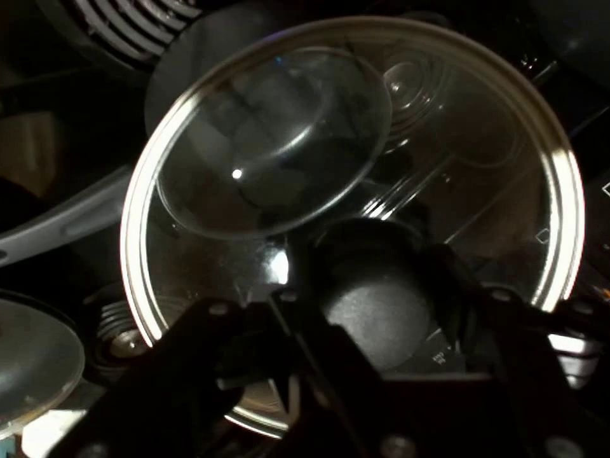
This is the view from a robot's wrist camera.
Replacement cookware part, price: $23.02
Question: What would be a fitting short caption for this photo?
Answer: Gripper over cookware on a stove

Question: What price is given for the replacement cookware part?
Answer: $23.02

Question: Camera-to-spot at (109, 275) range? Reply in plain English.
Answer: From the lens, the spot at (109, 275) is about 19.8 in away.

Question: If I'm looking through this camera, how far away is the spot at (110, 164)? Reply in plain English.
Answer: The distance between the camera and the spot at (110, 164) comes out to 16.2 in.

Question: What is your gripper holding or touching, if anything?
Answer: It appears to be at the dark knob of a round glass lid.

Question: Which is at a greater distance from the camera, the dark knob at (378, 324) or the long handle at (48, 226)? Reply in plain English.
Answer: Comparing the dark knob at (378, 324) with the long handle at (48, 226), the object at greater depth is the long handle.

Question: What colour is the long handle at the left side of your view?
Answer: Grey

